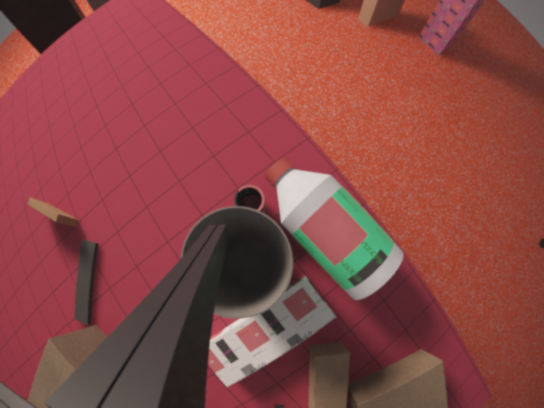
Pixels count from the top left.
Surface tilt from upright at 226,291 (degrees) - 7°
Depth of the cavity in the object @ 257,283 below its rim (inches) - 4.4 in
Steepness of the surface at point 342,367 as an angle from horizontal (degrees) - 0°
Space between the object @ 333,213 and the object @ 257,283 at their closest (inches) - 0.7 in
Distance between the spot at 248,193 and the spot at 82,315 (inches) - 10.9 in
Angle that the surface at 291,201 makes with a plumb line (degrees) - 40°
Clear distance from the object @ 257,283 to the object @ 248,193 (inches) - 0.5 in
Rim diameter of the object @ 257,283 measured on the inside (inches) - 2.9 in
